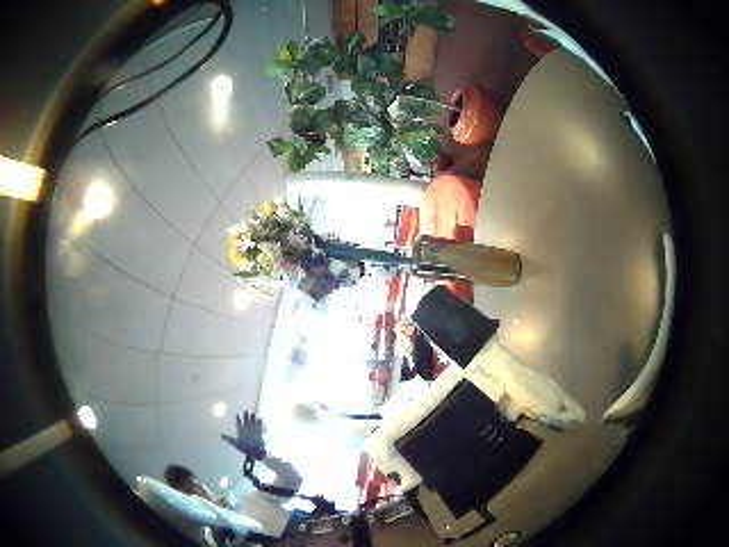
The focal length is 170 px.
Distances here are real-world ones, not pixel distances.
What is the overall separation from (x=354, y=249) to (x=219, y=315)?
92.82 inches

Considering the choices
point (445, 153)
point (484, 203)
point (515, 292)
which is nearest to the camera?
point (515, 292)

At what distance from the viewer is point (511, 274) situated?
32.5cm

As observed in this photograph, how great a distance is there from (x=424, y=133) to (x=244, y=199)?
242.8cm

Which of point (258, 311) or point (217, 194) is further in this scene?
point (258, 311)

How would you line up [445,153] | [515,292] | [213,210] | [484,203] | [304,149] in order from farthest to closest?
[445,153]
[213,210]
[304,149]
[484,203]
[515,292]

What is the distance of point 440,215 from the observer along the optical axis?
1.849 metres

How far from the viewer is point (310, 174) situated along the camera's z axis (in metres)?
2.883

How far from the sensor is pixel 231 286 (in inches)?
78.50

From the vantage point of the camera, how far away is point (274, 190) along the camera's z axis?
2647 millimetres

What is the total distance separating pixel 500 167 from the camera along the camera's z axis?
0.394 meters

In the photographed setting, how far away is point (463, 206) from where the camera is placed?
51.75 inches

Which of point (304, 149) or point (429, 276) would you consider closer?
point (429, 276)

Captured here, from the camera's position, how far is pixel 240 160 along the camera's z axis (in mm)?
1825

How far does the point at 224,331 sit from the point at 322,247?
7.925 ft

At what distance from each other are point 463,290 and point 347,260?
854 mm

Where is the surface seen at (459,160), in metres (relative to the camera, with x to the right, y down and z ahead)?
(1.455, -1.585, 2.010)

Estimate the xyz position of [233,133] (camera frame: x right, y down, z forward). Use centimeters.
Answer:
(-168.9, -183.4, 155.7)

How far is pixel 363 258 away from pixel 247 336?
280.9cm

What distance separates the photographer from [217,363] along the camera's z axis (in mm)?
1667

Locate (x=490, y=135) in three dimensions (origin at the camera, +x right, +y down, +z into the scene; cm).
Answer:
(118.7, -120.6, 102.3)

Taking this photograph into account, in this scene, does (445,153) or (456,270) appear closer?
(456,270)

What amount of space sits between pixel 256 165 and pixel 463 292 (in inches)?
120.24
